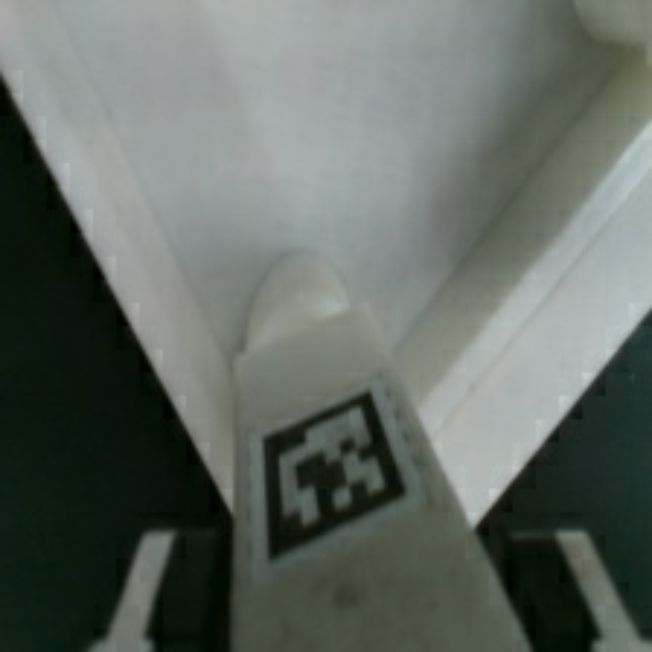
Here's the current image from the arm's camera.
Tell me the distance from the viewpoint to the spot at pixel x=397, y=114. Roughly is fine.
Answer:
Estimated at 5 inches.
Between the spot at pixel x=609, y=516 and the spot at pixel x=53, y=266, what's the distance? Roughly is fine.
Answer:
approx 8 inches
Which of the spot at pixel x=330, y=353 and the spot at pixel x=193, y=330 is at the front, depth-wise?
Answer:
That would be the spot at pixel x=330, y=353.
